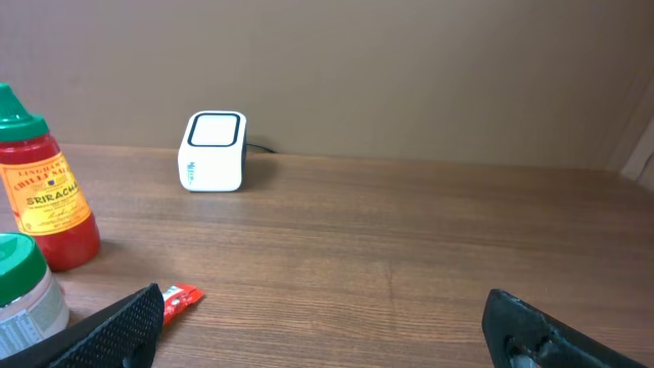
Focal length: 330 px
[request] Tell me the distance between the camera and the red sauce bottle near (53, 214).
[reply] About 0.310 m.
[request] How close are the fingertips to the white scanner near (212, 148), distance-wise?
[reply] Distance is 0.423 m.
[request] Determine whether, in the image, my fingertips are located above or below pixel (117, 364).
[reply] In the image, the fingertips are above pixel (117, 364).
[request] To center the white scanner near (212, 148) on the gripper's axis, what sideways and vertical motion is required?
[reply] It's 0.163 m to the left and 0.082 m down in the gripper's frame.
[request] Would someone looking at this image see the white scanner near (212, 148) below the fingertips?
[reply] No.
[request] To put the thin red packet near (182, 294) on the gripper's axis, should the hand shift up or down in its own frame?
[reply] Move down.
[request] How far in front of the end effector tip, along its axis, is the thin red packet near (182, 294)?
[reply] Still 0.163 m.
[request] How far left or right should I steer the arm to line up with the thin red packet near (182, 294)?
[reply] About 0.132 m to the left.
